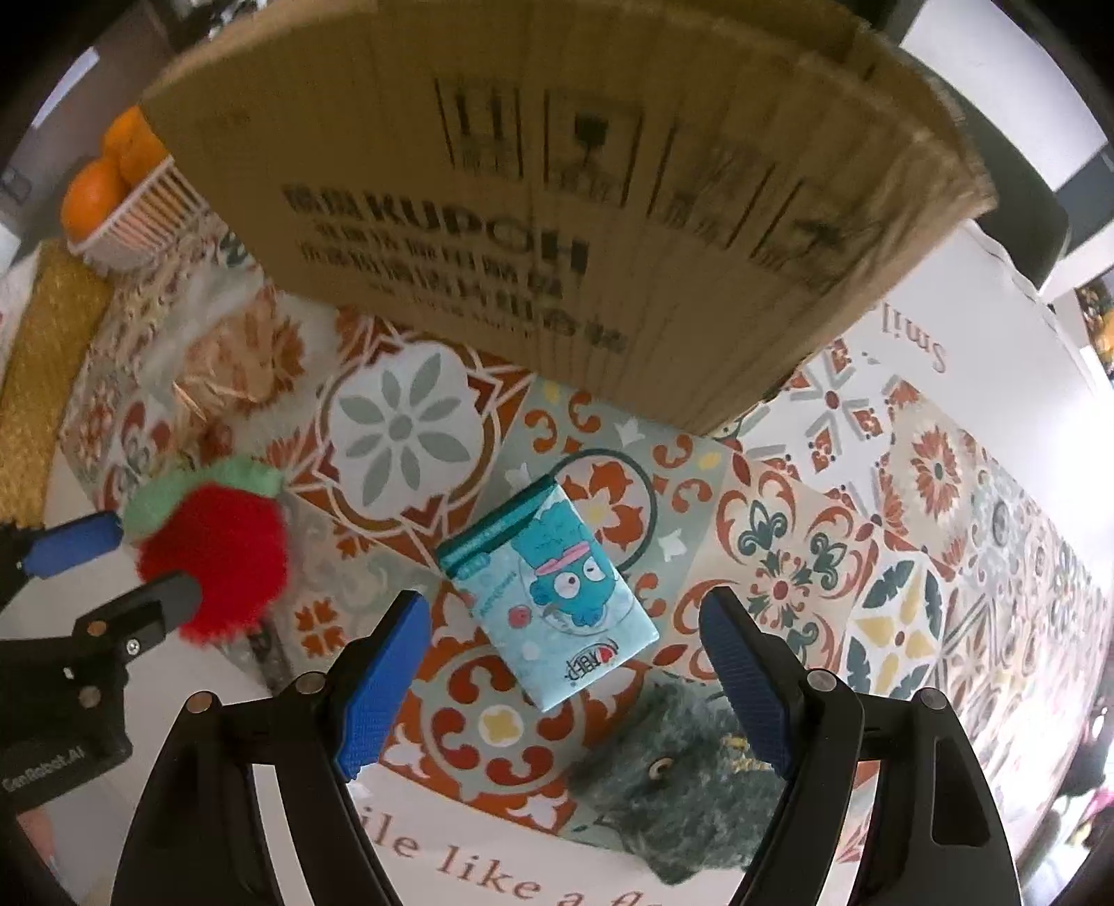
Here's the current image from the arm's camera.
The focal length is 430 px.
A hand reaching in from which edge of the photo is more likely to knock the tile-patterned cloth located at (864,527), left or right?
Right.
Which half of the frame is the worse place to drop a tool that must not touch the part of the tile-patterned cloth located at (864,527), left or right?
Right.
